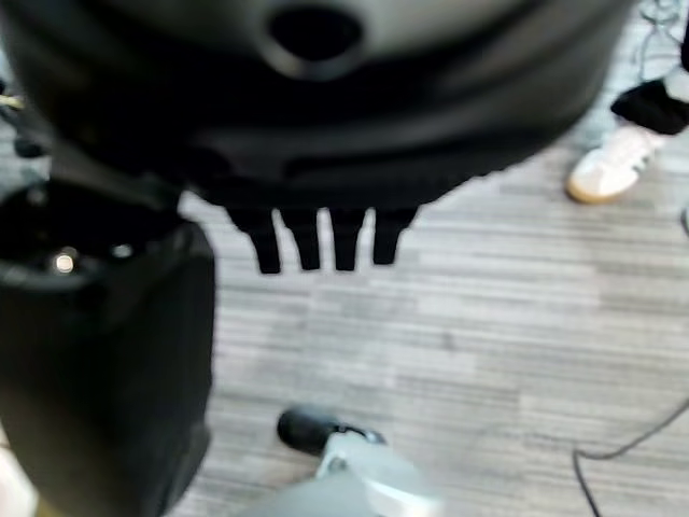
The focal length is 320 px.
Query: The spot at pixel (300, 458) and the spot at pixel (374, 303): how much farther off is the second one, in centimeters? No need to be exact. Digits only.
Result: 9
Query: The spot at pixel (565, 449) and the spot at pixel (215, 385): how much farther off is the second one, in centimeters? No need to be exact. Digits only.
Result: 9
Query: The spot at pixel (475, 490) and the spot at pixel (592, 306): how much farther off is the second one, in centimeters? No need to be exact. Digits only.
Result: 8
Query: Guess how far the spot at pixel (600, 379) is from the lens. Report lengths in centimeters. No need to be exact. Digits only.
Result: 51
